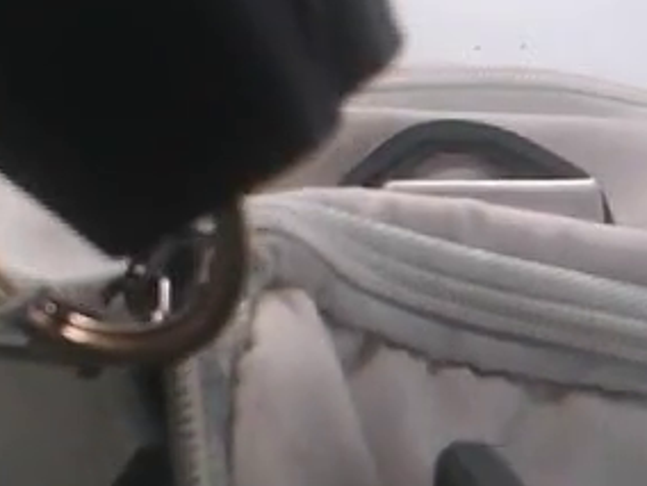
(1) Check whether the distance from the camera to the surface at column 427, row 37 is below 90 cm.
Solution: Yes
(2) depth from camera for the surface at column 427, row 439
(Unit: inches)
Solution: 5.2
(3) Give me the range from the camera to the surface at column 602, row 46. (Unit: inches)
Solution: 21.8
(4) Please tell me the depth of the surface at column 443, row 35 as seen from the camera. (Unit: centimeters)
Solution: 52.2
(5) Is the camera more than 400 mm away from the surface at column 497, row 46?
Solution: Yes
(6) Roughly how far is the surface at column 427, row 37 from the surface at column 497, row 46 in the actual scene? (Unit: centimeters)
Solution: 3.6
